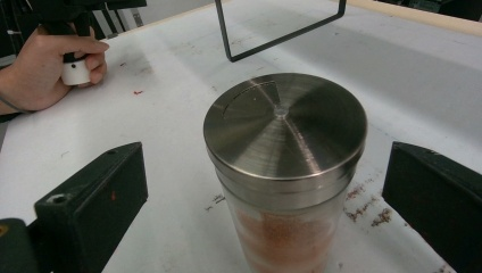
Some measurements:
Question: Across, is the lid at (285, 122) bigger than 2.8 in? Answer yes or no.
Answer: No.

